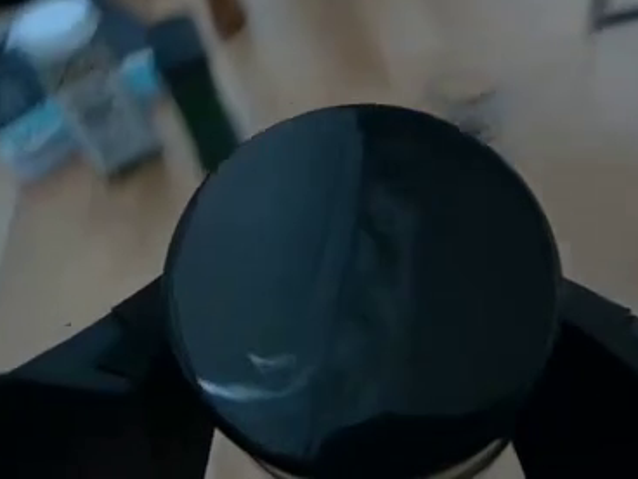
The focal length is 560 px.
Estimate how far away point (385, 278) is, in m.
0.07
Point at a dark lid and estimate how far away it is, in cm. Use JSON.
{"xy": [364, 259], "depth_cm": 6.8}
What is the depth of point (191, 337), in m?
0.07
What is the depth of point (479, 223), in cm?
7.0
